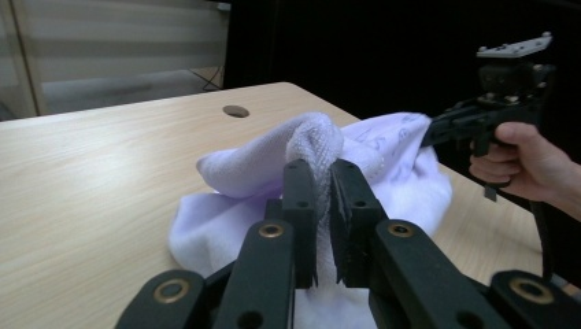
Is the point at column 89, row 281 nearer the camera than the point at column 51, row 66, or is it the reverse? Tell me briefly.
The point at column 89, row 281 is the nearer one.

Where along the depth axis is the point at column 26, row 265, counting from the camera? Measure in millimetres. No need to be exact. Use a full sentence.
The camera is 240 mm from the point at column 26, row 265.

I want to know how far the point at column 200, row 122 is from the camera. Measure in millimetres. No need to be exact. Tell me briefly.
Somewhere near 490 mm.

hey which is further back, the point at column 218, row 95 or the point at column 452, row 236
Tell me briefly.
I think the point at column 218, row 95.

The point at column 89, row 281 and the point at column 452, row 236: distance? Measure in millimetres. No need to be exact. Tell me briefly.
About 436 mm apart.

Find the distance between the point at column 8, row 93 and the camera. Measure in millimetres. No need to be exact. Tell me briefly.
The depth is 1235 mm.

